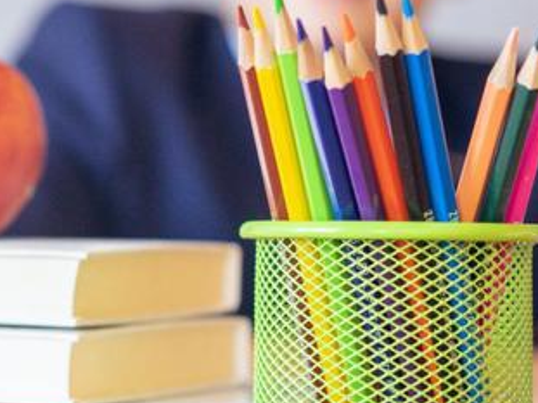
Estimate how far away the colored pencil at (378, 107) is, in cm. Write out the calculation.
Opposite edges: (348, 16), (400, 221)
Actual span across the view ~ 6.2 cm
Apparent span = sqrt((400 - 348)**2 + (221 - 16)**2) = 211 px
Focal length ~ 1390 px
Distance from the camera = focal length * actual span / apparent span = 1390 * 6.2 / 211 = 40.8 cm
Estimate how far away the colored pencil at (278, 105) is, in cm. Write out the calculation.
Opposite edges: (255, 6), (298, 222)
Actual span across the view ~ 6.6 cm
Apparent span = sqrt((298 - 255)**2 + (222 - 6)**2) = 220 px
Distance from the camera = focal length * actual span / apparent span = 1390 * 6.6 / 220 = 41.7 cm
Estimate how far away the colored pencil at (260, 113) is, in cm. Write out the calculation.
Opposite edges: (237, 6), (278, 221)
Actual span across the view ~ 6.6 cm
Apparent span = sqrt((278 - 237)**2 + (221 - 6)**2) = 219 px
Distance from the camera = focal length * actual span / apparent span = 1390 * 6.6 / 219 = 41.9 cm
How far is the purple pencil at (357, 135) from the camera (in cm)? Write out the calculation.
Opposite edges: (324, 27), (373, 221)
Actual span across the view ~ 5.8 cm
Apparent span = sqrt((373 - 324)**2 + (221 - 27)**2) = 200 px
Distance from the camera = focal length * actual span / apparent span = 1390 * 5.8 / 200 = 40.3 cm
